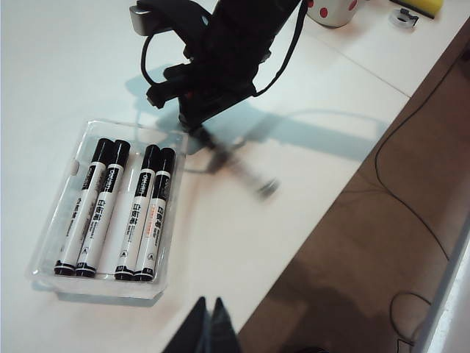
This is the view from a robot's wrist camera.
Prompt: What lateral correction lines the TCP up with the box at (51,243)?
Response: Approximately 152 mm to the left.

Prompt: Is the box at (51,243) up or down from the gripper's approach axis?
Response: You'd move down.

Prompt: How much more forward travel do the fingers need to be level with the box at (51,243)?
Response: Approximately 154 mm.

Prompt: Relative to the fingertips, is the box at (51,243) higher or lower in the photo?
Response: The box at (51,243) is higher in the photo.

